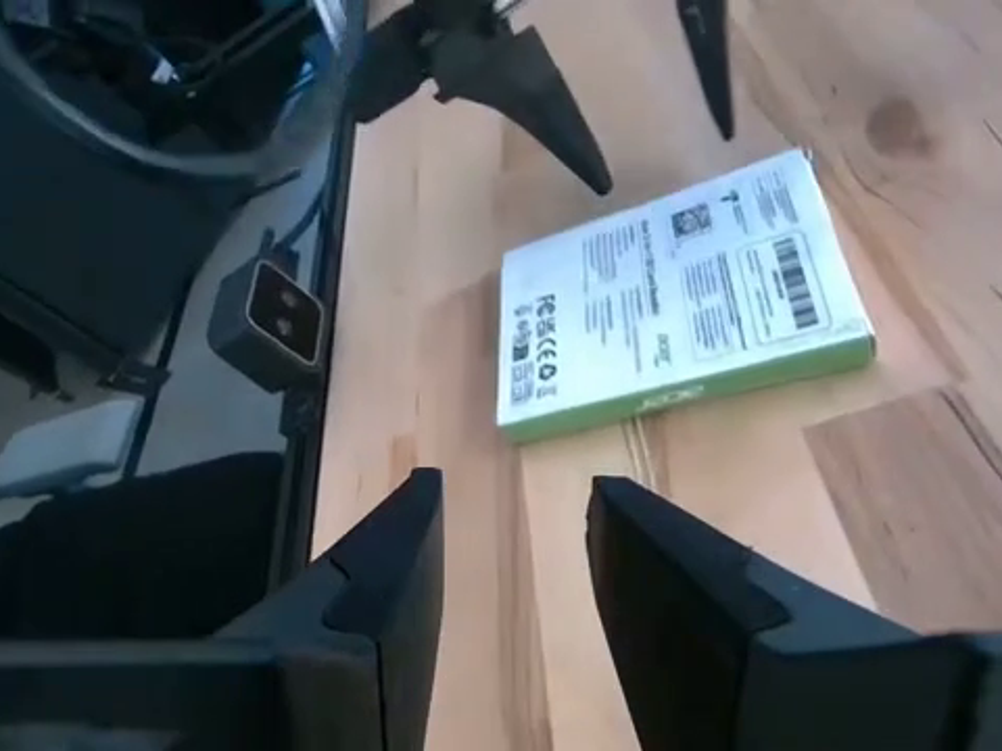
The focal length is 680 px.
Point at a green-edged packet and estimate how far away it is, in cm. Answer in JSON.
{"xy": [681, 295], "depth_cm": 22.6}
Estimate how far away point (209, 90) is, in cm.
68.0
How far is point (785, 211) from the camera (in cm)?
22.1
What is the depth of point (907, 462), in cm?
17.6
